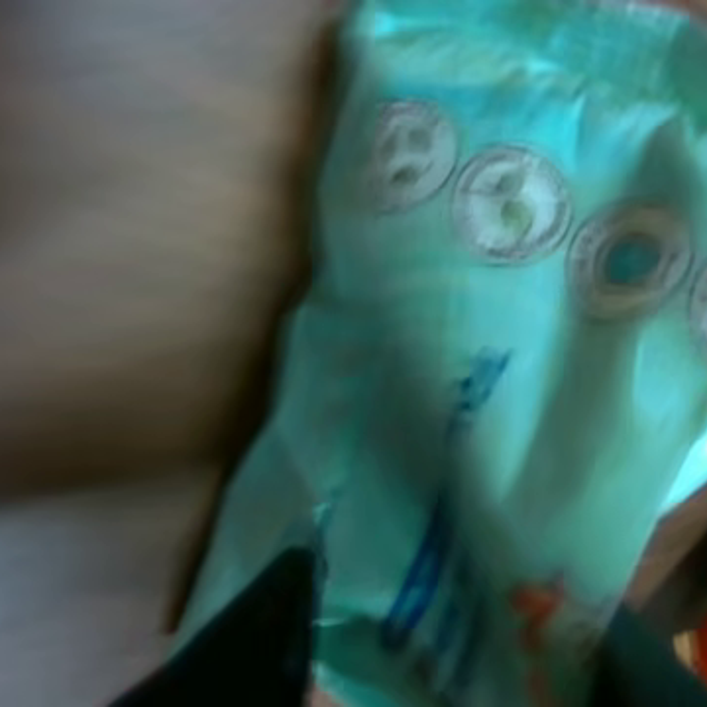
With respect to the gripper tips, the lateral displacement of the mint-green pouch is 0.3 cm right.
